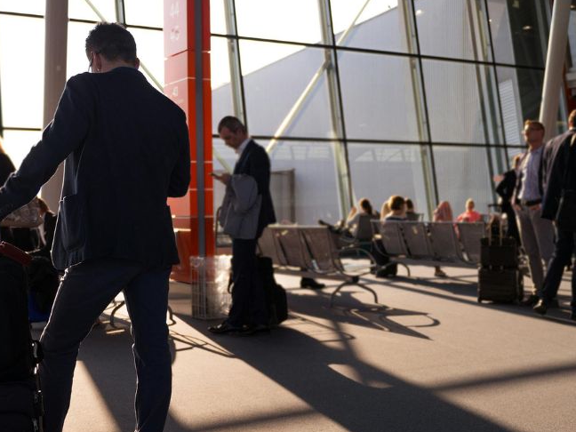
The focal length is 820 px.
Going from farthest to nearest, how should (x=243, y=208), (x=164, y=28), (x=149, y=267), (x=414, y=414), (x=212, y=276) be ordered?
1. (x=164, y=28)
2. (x=212, y=276)
3. (x=243, y=208)
4. (x=414, y=414)
5. (x=149, y=267)

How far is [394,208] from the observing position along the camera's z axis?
36.6ft

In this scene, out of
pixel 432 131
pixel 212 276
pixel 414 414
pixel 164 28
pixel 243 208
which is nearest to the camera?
pixel 414 414

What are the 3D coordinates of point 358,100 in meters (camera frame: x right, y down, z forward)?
(1.47, -2.38, 16.91)

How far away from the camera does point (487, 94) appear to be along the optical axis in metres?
18.9

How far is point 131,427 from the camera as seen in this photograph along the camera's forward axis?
377 centimetres

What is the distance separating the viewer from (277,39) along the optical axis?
15.9 metres

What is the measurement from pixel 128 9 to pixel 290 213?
500 cm

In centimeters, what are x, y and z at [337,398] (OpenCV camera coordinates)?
(26, 96, 425)

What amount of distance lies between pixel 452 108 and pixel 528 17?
3.79 meters

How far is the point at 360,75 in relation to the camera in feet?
55.7

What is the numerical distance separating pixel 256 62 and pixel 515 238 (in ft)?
25.9

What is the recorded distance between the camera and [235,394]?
14.4 feet

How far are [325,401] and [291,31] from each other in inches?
504

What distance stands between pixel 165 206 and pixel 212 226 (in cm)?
558

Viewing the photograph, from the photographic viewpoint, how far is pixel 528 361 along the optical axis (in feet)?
16.8

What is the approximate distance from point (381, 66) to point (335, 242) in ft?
32.9

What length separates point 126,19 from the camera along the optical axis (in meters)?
14.6

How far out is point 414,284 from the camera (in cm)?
1044

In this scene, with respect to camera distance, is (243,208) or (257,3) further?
(257,3)

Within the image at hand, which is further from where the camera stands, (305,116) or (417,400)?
(305,116)

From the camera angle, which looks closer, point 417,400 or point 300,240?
point 417,400

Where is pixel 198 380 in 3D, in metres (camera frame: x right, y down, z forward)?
(-0.52, 0.96, 4.80)
